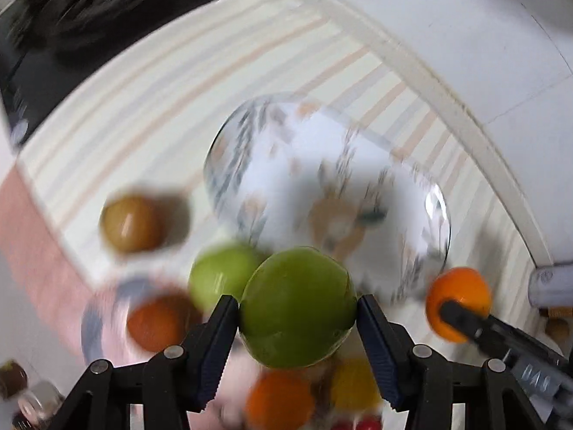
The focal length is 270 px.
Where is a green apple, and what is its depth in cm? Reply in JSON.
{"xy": [299, 300], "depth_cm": 10.2}
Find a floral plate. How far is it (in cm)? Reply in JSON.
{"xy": [292, 174], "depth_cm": 25.8}
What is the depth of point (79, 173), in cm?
20.9
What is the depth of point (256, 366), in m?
0.228
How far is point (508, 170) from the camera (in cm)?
32.2
